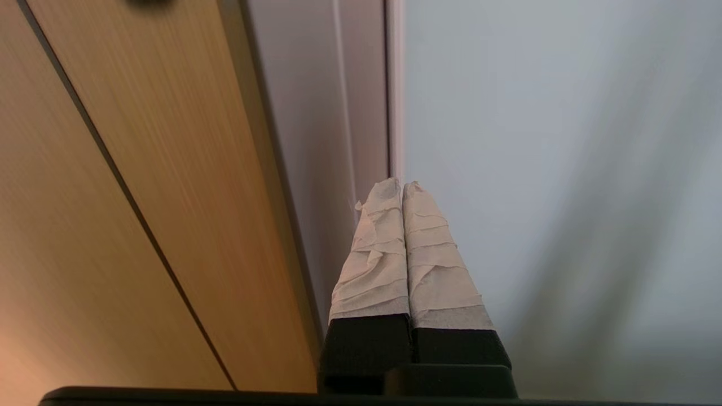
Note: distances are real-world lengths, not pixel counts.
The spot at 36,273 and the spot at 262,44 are 445 mm apart.
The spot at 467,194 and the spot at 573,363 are 470 mm apart.
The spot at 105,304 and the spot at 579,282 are 745 mm apart.
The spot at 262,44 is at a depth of 411 mm.
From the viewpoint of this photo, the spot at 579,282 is 617 mm away.
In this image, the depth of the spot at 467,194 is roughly 545 mm.
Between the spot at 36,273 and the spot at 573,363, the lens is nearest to the spot at 36,273.
